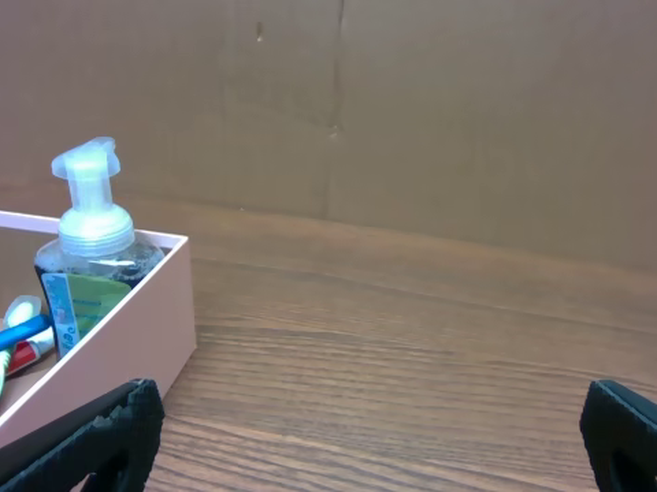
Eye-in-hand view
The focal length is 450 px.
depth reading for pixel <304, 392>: 14 in
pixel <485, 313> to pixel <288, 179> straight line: 13 in
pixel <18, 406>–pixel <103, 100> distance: 21 in
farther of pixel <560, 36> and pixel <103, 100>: pixel <103, 100>
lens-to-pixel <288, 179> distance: 25 in
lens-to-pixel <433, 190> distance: 23 in
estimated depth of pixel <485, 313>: 18 in
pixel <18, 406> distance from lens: 8 in
